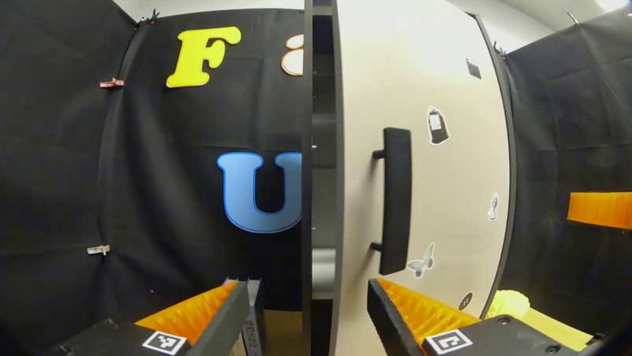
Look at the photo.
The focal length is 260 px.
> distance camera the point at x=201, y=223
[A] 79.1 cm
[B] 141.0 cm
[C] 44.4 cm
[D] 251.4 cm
[A]
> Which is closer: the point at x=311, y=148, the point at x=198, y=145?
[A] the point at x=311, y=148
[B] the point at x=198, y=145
[A]
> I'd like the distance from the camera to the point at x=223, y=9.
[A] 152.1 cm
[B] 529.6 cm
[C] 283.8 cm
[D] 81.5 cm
[D]
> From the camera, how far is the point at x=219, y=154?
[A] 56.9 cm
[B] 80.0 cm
[B]
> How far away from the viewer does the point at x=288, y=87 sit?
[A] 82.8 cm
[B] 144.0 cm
[A]
